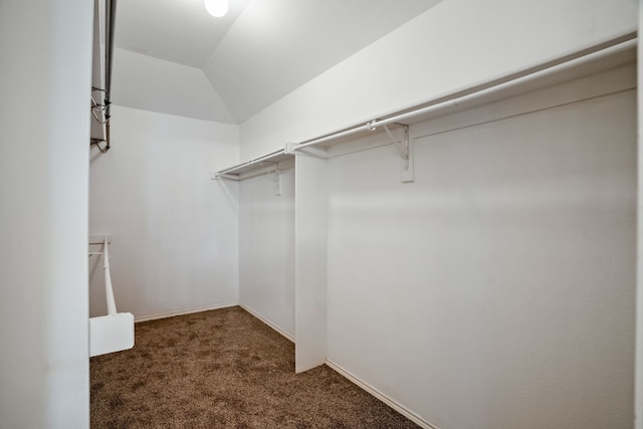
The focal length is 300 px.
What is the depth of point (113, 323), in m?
0.85
